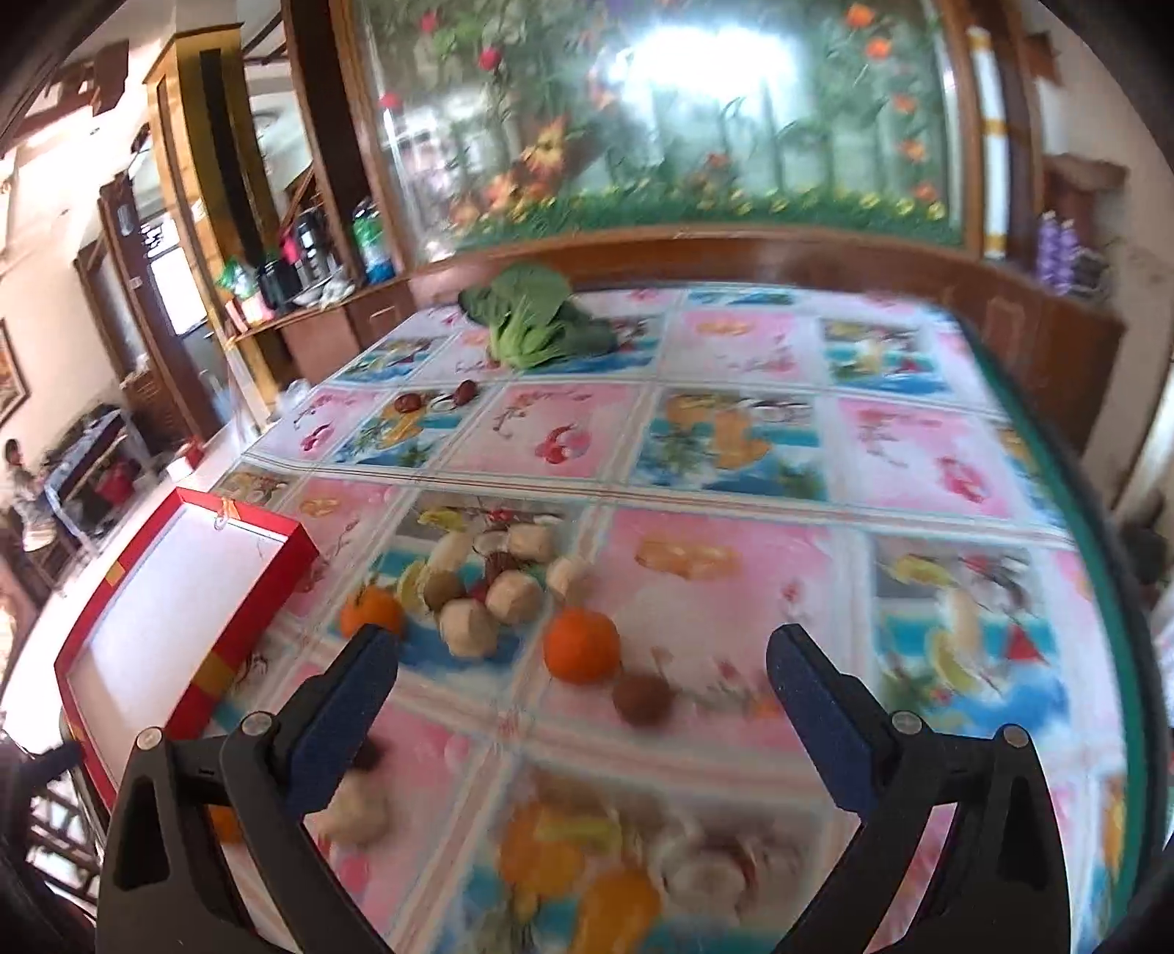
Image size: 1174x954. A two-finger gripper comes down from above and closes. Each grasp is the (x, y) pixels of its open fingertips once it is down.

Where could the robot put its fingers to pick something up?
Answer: [[603, 734], [678, 671]]

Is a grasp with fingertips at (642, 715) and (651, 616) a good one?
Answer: No

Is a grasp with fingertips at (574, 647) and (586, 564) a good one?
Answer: No

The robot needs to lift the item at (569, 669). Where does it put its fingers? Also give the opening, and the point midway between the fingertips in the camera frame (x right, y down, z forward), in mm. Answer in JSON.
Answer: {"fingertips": [[528, 680], [644, 639]], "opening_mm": 54, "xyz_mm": [2, 71, 188]}

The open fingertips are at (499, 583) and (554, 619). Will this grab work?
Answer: Yes

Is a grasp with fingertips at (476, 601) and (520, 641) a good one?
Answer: Yes

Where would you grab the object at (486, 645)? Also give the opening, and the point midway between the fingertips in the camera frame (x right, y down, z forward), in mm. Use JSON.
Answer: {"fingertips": [[426, 682], [544, 561]], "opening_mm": 88, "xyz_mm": [-46, 61, 215]}

